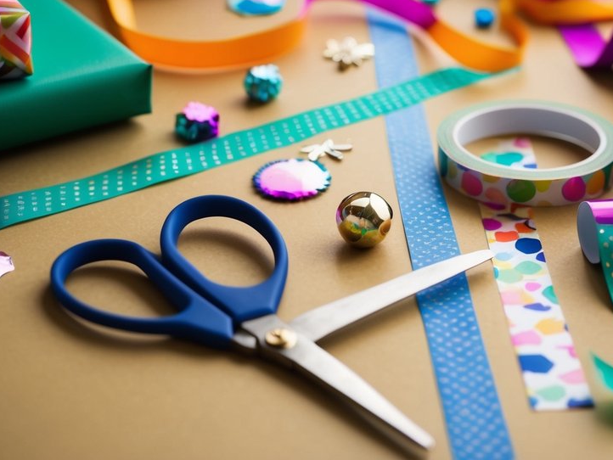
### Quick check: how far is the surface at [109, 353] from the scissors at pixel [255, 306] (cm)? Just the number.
5.8

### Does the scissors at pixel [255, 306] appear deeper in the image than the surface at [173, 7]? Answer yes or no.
no

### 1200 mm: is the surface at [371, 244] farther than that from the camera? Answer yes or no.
no

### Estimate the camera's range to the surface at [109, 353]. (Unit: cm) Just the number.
60.0

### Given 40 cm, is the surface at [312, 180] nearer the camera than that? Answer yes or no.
no

